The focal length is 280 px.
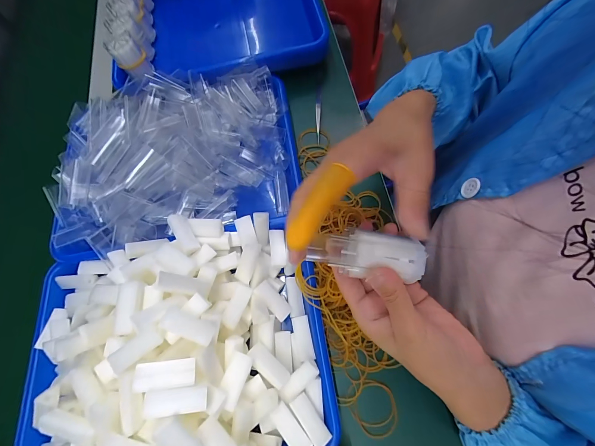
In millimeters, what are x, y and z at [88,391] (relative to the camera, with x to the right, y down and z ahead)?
(-176, 142, 233)

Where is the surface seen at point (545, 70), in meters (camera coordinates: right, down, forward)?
(0.211, -0.130, 0.235)

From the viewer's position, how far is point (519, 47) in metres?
0.266

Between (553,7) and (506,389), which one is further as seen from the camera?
(553,7)

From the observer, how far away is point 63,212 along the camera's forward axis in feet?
1.153

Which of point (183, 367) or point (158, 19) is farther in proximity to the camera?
point (158, 19)

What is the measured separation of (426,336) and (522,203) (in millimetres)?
136

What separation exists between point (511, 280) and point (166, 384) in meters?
0.291

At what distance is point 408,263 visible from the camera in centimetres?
21.4

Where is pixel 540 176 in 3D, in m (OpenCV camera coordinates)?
(0.183, -0.035, 0.208)

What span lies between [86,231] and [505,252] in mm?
458

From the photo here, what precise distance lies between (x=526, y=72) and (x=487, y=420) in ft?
0.983

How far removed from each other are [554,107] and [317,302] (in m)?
0.267

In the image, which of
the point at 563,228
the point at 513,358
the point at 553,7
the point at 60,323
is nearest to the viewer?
the point at 563,228

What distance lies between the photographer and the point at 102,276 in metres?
0.348

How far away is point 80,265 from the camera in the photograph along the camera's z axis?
0.344 metres

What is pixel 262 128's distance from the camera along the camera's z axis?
0.387 m

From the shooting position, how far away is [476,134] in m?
0.319

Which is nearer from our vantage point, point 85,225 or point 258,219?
point 258,219

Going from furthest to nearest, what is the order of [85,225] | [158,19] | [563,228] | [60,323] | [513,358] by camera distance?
1. [158,19]
2. [85,225]
3. [60,323]
4. [513,358]
5. [563,228]

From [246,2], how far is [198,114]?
1.224ft

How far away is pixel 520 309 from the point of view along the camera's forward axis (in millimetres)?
220

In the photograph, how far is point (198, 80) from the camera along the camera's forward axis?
0.387 metres
